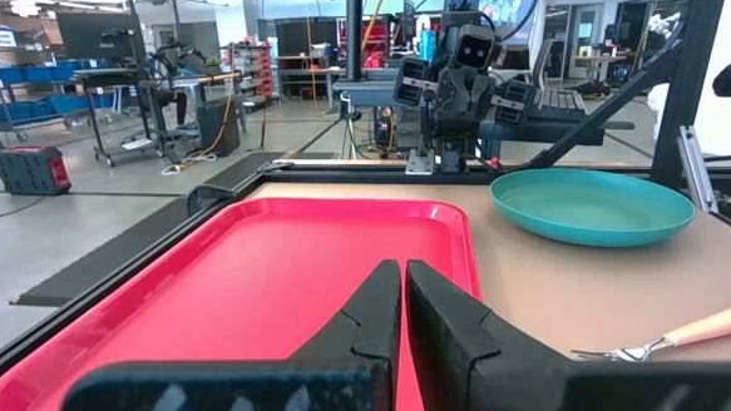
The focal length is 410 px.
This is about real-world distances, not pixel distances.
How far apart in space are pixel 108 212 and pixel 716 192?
13.169 ft

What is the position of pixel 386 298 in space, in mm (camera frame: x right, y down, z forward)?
(4, 18, 80)

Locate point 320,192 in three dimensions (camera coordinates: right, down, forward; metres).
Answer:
(-0.084, -0.024, 0.756)

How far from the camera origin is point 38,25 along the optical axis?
4.75 m

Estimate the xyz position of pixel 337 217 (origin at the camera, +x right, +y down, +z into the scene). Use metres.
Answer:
(-0.043, 0.019, 0.634)

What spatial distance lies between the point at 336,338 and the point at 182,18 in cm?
665.9

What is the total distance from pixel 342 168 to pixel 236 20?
233.03 inches

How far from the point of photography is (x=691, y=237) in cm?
50.6

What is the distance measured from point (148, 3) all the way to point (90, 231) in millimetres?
3827

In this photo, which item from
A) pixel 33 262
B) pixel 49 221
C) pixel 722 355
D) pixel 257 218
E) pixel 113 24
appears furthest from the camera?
pixel 113 24

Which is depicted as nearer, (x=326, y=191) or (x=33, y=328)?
(x=33, y=328)

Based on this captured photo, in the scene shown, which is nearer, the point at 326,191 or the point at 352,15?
the point at 326,191

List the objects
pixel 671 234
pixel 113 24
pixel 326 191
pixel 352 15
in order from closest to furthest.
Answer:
pixel 671 234, pixel 326 191, pixel 352 15, pixel 113 24

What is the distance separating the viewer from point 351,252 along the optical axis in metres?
0.53

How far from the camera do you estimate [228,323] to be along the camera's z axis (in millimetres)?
391

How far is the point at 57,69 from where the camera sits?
16.251ft

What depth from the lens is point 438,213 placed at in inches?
23.93

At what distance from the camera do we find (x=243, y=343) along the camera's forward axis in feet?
1.19

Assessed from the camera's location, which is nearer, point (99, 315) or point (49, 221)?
point (99, 315)

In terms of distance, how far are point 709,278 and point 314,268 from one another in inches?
16.86

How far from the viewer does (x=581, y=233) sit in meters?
0.48

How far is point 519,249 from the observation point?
0.50m

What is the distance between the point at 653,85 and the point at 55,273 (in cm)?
313.8
